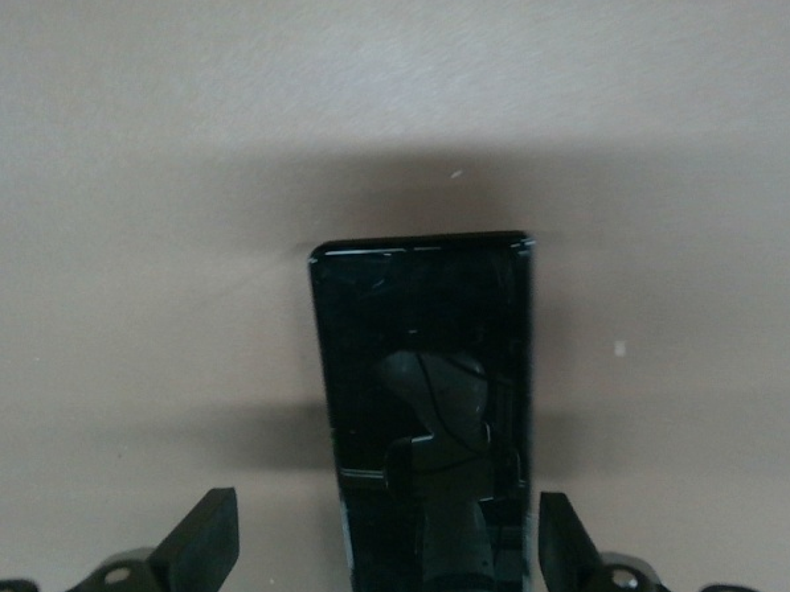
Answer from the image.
Prompt: Is the phone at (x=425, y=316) less than 30mm from the gripper's fingertips?
Response: nope

